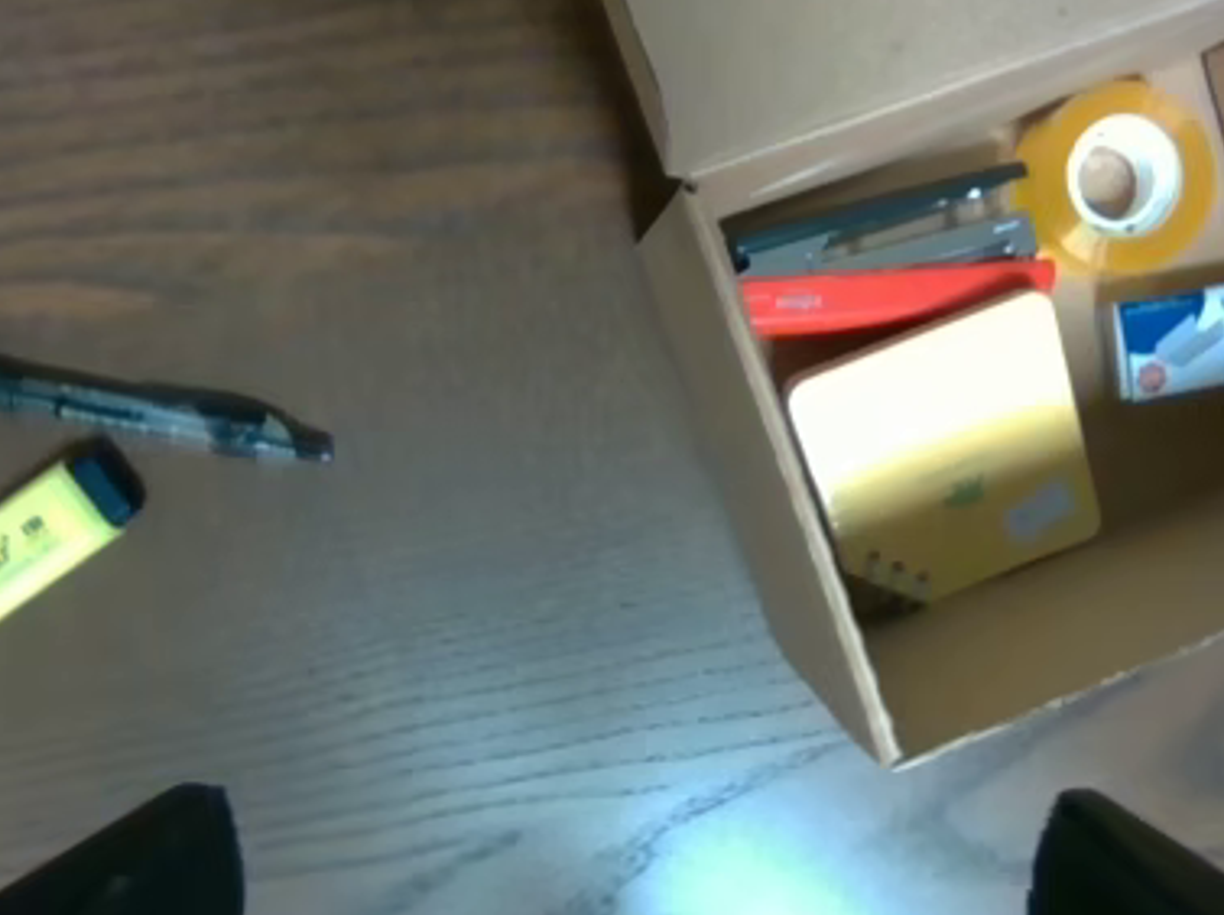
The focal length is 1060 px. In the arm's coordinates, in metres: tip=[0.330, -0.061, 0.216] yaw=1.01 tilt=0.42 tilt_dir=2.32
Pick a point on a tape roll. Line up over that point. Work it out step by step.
Tape roll: at (1121, 163)
Spot straight below the gripper: (540, 541)
Error right in the image ≈ 0.172 m
Error up in the image ≈ 0.115 m
Image right, in the arm's axes = (cos(yaw), sin(yaw)) = (cos(1.01), sin(1.01)) = (0.532, 0.847)
Image up, in the arm's axes = (-sin(yaw), cos(yaw)) = (-0.847, 0.532)
Move = error right × image right + error up × image up = 0.172 × (0.532, 0.847) + 0.115 × (-0.847, 0.532) = (-0.006, 0.207) m
New position = tip + move = (0.330, -0.061) + (-0.006, 0.207) = (0.324, 0.146) m
Length of the move = √((-0.006)² + 0.207²) = 0.207 m
Already lined up (within 0.02 m)? 0.207 ≥ 0.02, so no
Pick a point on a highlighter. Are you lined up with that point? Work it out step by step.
Highlighter: at (60, 517)
Spot straight below the gripper: (540, 541)
Error right in the image ≈ -0.133 m
Error up in the image ≈ 0.009 m
Image right, in the arm's axes = (cos(yaw), sin(yaw)) = (cos(1.01), sin(1.01)) = (0.532, 0.847)
Image up, in the arm's axes = (-sin(yaw), cos(yaw)) = (-0.847, 0.532)
Move = error right × image right + error up × image up = -0.133 × (0.532, 0.847) + 0.009 × (-0.847, 0.532) = (-0.078, -0.108) m
New position = tip + move = (0.330, -0.061) + (-0.078, -0.108) = (0.252, -0.169) m
Length of the move = √((-0.078)² + (-0.108)²) = 0.133 m
Lined up (within 0.02 m)? 0.133 ≥ 0.02, so no
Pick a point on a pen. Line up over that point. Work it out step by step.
Pen: at (212, 420)
Spot straight below the gripper: (540, 541)
Error right in the image ≈ -0.093 m
Error up in the image ≈ 0.036 m
Image right, in the arm's axes = (cos(yaw), sin(yaw)) = (cos(1.01), sin(1.01)) = (0.532, 0.847)
Image up, in the arm's axes = (-sin(yaw), cos(yaw)) = (-0.847, 0.532)
Move = error right × image right + error up × image up = -0.093 × (0.532, 0.847) + 0.036 × (-0.847, 0.532) = (-0.080, -0.060) m
New position = tip + move = (0.330, -0.061) + (-0.080, -0.060) = (0.250, -0.121) m
Length of the move = √((-0.080)² + (-0.060)²) = 0.100 m
Already lined up (within 0.02 m)? 0.100 ≥ 0.02, so no
